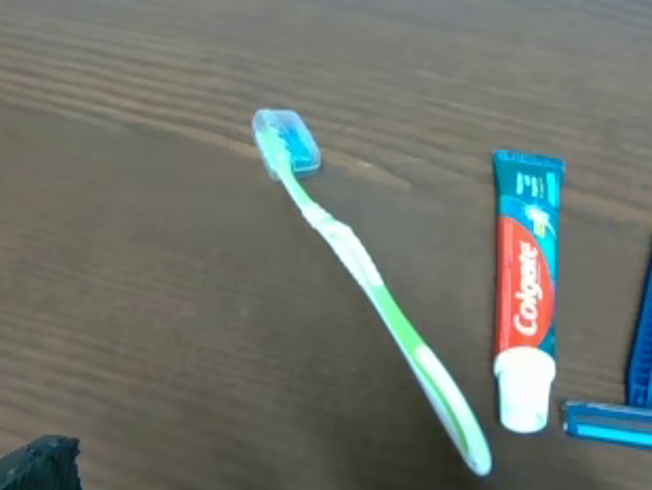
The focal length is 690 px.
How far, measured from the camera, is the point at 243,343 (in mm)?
262

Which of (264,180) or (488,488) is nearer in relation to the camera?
(488,488)

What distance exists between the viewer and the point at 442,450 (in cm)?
23.5

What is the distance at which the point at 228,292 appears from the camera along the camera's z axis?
27.7 cm

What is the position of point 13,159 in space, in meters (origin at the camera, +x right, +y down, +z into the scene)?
(-0.140, -0.039, 0.324)

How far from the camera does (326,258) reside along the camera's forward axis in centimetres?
29.0

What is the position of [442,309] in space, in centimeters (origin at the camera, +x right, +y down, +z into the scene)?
(4.7, 2.6, 27.3)

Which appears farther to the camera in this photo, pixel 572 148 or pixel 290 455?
pixel 572 148

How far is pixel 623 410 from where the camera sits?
236mm

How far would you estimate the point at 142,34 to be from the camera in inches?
15.47

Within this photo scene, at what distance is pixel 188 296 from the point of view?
0.904 feet

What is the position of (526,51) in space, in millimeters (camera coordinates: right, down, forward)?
(120, -115, 397)

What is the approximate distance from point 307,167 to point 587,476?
178 mm

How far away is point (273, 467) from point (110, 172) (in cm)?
16.0

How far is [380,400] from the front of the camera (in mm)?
247

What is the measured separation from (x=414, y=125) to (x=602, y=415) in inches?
6.83

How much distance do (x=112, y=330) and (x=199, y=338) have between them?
3.2 centimetres

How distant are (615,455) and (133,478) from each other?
0.534 ft

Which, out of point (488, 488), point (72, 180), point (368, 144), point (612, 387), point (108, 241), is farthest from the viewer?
point (368, 144)

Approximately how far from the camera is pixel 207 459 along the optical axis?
0.764 ft

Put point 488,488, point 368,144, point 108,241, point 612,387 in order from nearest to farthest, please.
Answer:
1. point 488,488
2. point 612,387
3. point 108,241
4. point 368,144

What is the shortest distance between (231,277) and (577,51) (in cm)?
25.8

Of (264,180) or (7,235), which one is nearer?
(7,235)
